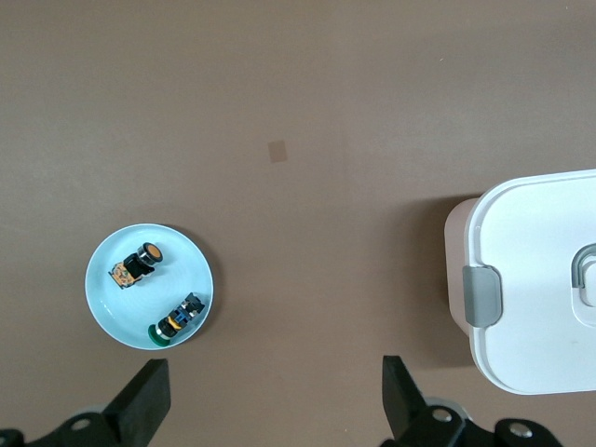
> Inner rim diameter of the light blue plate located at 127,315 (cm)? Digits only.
17.6
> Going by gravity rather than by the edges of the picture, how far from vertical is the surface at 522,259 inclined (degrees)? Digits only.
88
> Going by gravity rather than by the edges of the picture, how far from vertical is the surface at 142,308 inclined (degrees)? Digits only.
88
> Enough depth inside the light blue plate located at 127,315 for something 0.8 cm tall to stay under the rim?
Yes.
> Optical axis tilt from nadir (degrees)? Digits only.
4
